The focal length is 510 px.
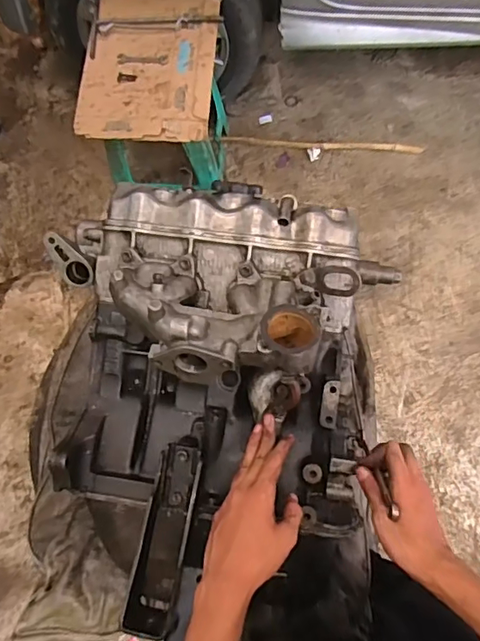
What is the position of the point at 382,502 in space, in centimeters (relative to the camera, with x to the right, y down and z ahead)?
(14.8, 19.0, 53.5)

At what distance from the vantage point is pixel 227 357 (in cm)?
51.8

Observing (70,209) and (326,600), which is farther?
(70,209)

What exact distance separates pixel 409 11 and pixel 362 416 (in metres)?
1.033

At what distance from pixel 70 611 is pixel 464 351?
1.109 meters

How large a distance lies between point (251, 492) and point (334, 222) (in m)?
0.320

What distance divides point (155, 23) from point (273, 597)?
1.162m

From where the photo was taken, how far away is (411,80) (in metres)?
1.624

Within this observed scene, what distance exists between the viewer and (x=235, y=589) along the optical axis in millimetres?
457

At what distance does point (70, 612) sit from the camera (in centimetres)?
68.8

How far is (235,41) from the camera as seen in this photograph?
1.333m

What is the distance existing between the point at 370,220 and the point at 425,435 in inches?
24.33

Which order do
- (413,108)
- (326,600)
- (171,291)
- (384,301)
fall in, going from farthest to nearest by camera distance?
(413,108) > (384,301) > (326,600) > (171,291)

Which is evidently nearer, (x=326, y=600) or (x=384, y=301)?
(x=326, y=600)

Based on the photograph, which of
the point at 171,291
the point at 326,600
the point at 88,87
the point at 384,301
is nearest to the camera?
the point at 171,291

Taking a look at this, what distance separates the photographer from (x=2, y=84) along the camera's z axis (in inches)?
63.44

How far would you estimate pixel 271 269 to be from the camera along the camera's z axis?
2.021 ft

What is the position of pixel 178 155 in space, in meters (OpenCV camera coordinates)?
(-0.187, -0.501, 1.561)

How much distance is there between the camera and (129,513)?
2.092ft

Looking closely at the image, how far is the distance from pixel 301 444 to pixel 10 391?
103.4 cm

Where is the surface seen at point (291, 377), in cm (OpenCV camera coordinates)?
(5.3, 5.9, 53.3)

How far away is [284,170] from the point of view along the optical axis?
1550 mm

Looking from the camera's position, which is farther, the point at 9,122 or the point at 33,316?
the point at 9,122
